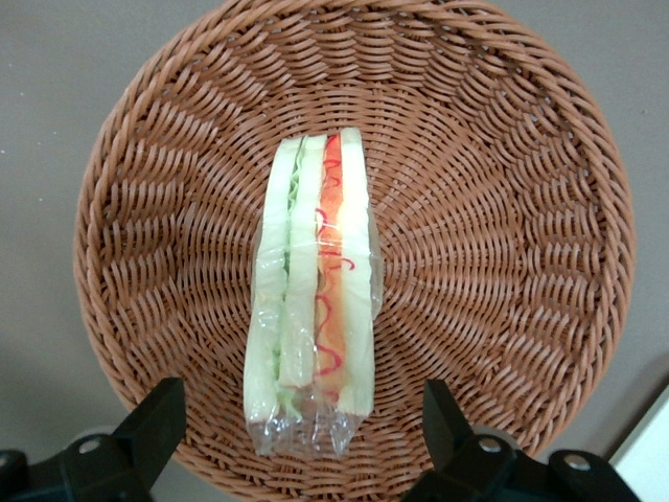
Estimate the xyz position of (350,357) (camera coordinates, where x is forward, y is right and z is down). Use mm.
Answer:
(150, 5, 37)

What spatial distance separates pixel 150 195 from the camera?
0.228 meters

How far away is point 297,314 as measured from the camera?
0.512 ft

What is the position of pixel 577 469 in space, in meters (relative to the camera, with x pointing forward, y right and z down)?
(0.093, 0.055, 0.049)

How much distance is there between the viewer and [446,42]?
0.655 ft

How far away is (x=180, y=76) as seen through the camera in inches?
7.85

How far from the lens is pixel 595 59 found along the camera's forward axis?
24.5 centimetres

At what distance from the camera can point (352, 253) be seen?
0.171 meters

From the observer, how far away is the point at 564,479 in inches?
3.58

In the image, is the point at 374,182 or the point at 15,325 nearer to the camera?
the point at 374,182

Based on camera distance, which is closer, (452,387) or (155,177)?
(155,177)

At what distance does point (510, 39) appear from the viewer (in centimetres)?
18.8

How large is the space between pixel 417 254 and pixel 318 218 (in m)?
0.093

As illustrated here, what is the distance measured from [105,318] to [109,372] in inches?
1.25

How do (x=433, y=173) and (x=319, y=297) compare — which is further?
(x=433, y=173)

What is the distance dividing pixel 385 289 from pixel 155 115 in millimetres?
162

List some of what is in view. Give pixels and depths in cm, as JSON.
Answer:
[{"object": "sandwich", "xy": [312, 303], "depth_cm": 15.8}]

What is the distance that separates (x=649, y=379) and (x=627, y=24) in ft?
0.754
